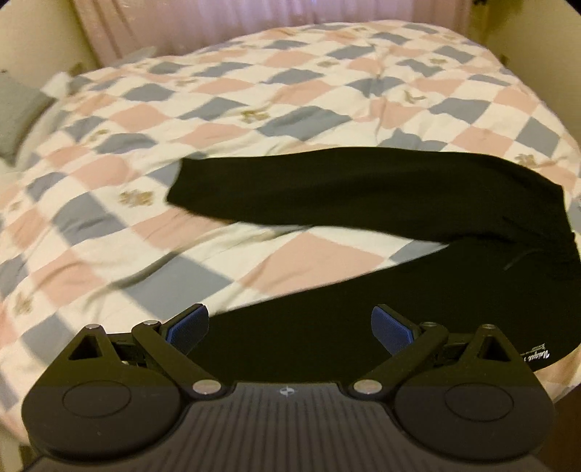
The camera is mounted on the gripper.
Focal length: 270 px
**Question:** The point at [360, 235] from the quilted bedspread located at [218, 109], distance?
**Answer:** 53.1 centimetres.

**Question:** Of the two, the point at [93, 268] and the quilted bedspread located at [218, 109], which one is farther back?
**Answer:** The quilted bedspread located at [218, 109].

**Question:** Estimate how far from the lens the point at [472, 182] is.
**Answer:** 44.7 centimetres.

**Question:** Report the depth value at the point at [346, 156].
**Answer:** 51.3 centimetres.

